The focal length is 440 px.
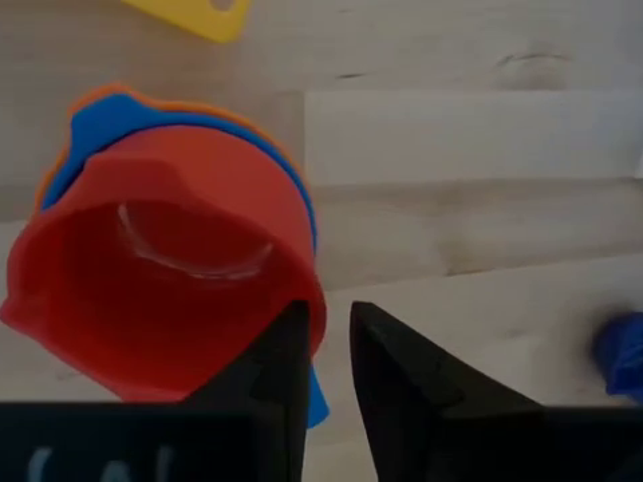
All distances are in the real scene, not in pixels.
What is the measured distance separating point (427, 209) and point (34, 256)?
6.57 inches

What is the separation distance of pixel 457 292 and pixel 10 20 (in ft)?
0.746

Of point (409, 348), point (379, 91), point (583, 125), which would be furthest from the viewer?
point (583, 125)

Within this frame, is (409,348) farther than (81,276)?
No

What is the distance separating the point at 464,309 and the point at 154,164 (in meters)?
0.203

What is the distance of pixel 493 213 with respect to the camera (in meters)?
0.226

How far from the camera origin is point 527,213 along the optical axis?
0.764ft

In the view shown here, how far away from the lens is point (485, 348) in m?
0.260

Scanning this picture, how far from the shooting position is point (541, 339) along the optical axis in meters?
0.271

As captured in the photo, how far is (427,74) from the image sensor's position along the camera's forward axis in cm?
19.0

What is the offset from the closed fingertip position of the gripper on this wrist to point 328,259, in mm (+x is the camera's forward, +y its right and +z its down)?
(97, 0, -11)

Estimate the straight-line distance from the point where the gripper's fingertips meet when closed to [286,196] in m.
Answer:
0.034

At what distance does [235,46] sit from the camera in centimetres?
16.2

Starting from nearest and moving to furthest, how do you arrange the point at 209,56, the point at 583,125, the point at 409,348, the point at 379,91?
the point at 409,348
the point at 209,56
the point at 379,91
the point at 583,125

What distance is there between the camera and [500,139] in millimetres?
212

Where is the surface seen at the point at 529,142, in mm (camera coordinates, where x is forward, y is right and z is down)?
(218, 101, -48)

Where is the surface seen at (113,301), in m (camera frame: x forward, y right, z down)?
(0.130, -0.064, 0.019)

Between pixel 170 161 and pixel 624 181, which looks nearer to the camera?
pixel 170 161

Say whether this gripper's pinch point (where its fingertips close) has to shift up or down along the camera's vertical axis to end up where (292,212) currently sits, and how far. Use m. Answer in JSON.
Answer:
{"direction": "up", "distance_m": 0.027}

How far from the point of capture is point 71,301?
0.117 meters

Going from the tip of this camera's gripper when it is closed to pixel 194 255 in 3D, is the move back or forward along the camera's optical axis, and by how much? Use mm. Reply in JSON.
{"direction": "forward", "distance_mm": 39}

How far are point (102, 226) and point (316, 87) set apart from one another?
0.099 metres

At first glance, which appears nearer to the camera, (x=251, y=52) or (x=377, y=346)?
(x=377, y=346)

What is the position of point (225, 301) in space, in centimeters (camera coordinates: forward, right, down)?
(14.6, -3.3, 2.1)

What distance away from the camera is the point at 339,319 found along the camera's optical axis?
0.221m

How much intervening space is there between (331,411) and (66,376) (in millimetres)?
136
